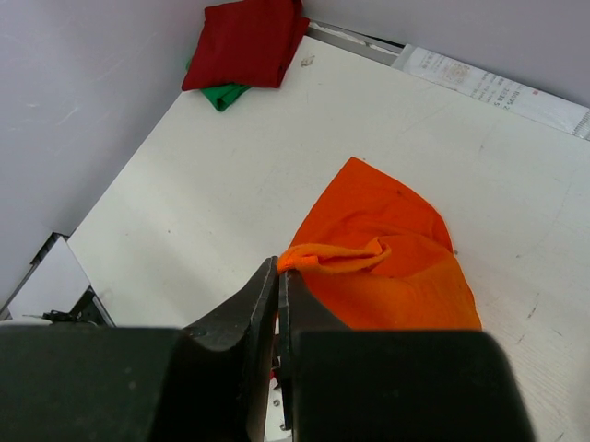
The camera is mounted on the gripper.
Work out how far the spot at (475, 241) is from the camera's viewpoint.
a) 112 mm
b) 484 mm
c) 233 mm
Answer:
b
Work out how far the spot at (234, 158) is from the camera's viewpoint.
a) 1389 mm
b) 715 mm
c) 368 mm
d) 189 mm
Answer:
b
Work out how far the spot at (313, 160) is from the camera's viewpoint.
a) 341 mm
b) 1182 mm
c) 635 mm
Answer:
c
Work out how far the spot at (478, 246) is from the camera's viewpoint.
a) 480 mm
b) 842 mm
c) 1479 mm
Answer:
a
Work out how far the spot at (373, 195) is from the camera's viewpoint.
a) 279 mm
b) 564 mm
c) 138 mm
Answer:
b
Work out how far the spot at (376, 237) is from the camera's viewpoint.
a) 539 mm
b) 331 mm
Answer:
a
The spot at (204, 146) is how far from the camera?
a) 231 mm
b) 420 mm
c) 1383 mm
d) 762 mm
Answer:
d
